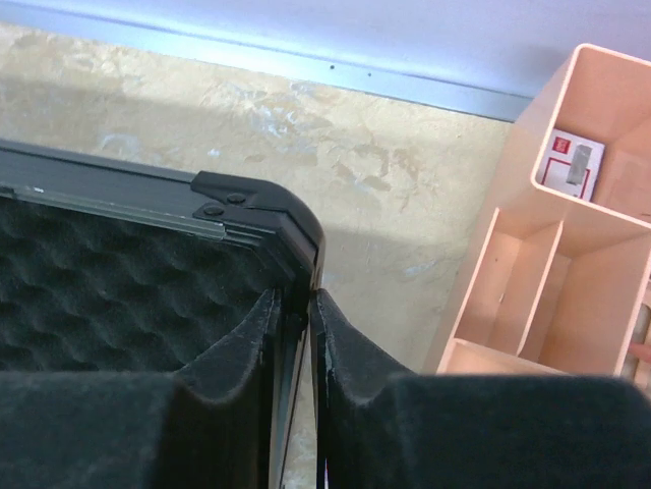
Question: From the camera, how far is point (414,235) in cm? Tell me briefly.
Answer: That's 30.7cm.

Question: Tell me which of point (430,115) and point (293,338) sits nearer to the lens. Tell me briefly.
Answer: Point (293,338) is the nearer one.

Question: please estimate depth for point (305,288)
Measure in cm. Tell me briefly.
Answer: 13.2cm from the camera.

Question: How far from point (414,235) is point (293,338) in cm? Tell me briefly.
Answer: Roughly 18.5cm.

Question: Can you estimate how far point (604,58) is from point (177,343) in cm? Tell me briefly.
Answer: That's roughly 25.1cm.

Question: From where the camera sits, does point (177,343) lie nearer than point (604,58)?
Answer: Yes.

Question: For this image, determine the depth of point (90,115). Measure in cm. Tell me briefly.
Answer: 33.0cm from the camera.

